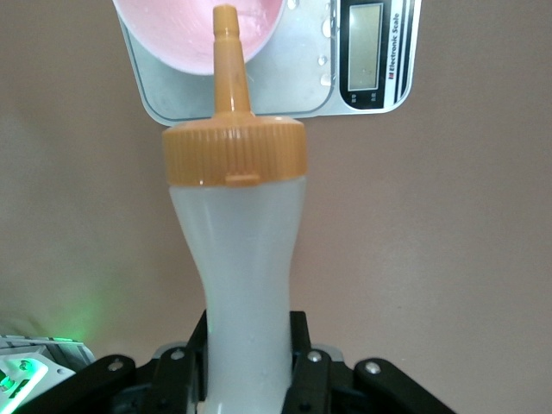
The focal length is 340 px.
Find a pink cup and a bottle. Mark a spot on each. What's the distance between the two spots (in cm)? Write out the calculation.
Pink cup: pixel (173, 29), depth ~ 16.5 cm
Bottle: pixel (236, 163), depth ~ 10.2 cm
Offset across the image ~ 8.5 cm
Depth offset = 16.5 - 10.2 = 6.3 cm
Straight-line distance = sqrt(offset across the image**2 + depth offset**2) = sqrt(8.5**2 + 6.3**2) = 10.6 cm
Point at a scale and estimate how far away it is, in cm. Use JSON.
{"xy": [338, 56], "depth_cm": 23.5}
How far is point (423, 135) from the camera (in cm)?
27.8
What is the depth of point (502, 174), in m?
0.287
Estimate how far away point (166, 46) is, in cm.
15.5
